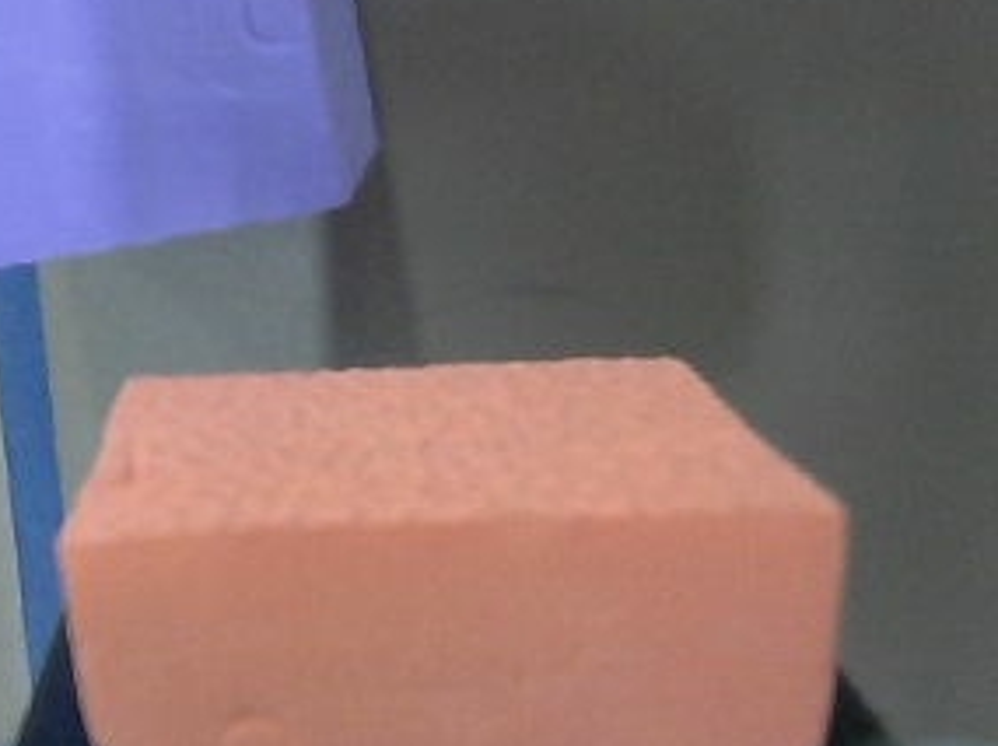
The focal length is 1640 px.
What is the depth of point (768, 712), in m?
0.120
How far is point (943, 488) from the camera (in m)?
0.278
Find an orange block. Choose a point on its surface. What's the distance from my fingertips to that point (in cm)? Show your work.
Where the fingertips would meet: pixel (430, 648), depth ≈ 15.9 cm
Orange block: pixel (460, 649), depth ≈ 11.9 cm
Ahead = object depth - fingertip depth = 11.9 - 15.9 = -4.0 cm
Right of the fingertips ≈ -0.1 cm
Down from the fingertips ≈ -1.0 cm
Distance = √(ahead² + right² + down²) = √((-4.0)² + (-0.1)² + (-1.0)²) = 4.1 cm
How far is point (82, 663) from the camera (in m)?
0.120
